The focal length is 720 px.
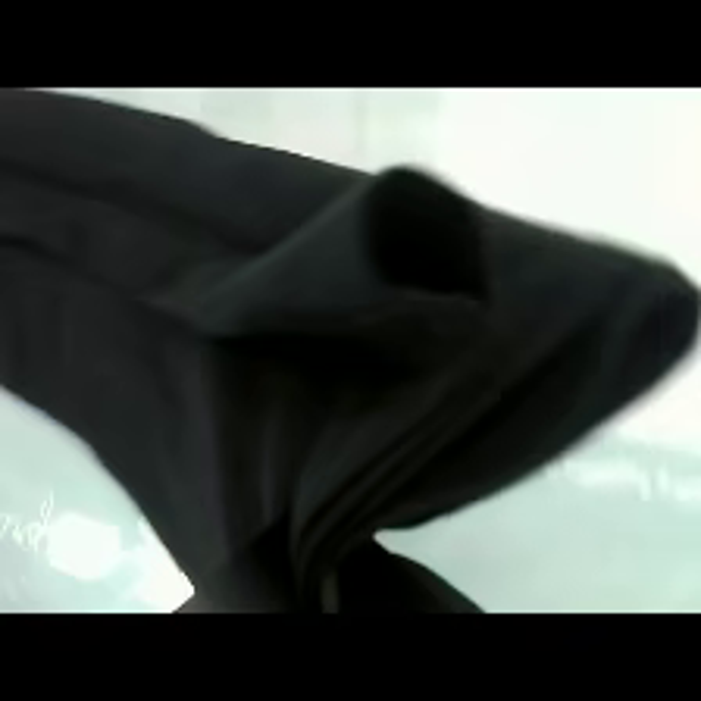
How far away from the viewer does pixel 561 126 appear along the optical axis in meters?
0.270

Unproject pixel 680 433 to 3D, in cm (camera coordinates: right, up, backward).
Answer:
(14.6, -1.7, -27.9)

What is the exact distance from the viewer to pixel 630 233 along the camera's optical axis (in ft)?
0.881

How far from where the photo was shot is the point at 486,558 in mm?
331

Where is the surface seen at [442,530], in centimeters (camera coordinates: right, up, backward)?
(6.6, -6.7, -34.0)

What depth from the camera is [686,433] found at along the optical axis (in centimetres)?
27.8

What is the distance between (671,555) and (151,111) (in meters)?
0.313

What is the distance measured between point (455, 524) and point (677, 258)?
0.148m

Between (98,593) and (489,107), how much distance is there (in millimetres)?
382

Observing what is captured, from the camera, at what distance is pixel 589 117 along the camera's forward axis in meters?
0.264

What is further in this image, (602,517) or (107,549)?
(107,549)

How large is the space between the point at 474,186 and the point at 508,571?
0.171 meters

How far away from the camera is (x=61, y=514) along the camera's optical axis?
1.587 ft

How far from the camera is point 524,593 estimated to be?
0.326 meters

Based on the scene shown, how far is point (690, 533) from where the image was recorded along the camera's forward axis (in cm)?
28.5

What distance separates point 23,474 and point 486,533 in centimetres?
32.0

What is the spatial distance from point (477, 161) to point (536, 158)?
0.077 feet

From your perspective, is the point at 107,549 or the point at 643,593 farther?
the point at 107,549

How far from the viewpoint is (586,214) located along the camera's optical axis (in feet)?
0.901

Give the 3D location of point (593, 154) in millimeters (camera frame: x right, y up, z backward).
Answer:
(107, 87, -268)

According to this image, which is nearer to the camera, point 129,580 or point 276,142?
point 276,142
